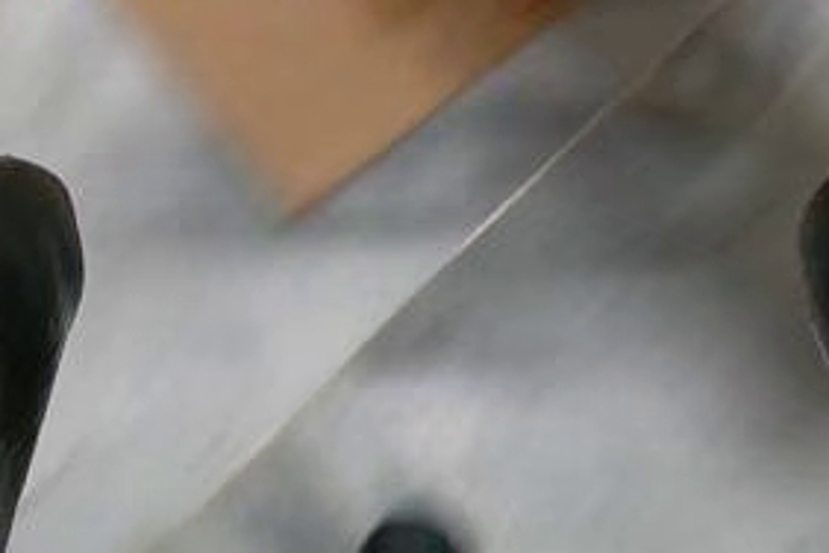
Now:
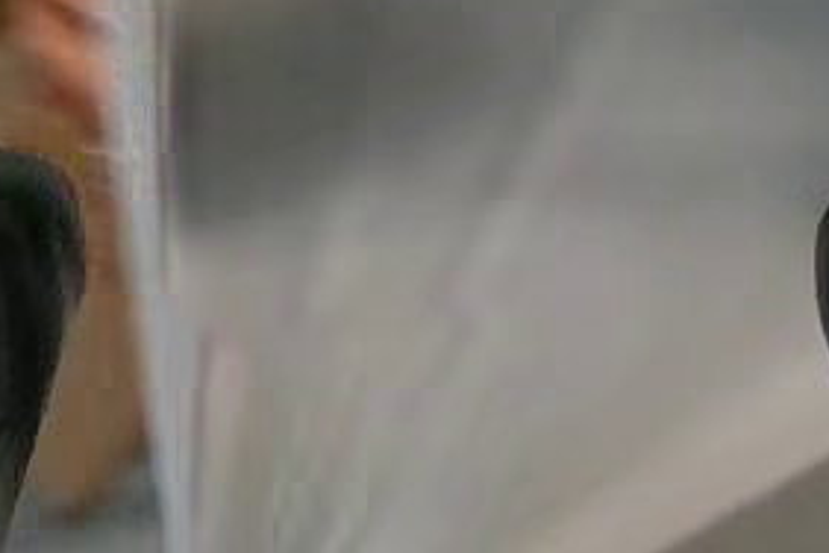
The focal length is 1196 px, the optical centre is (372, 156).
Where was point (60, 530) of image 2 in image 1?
[285, 235]
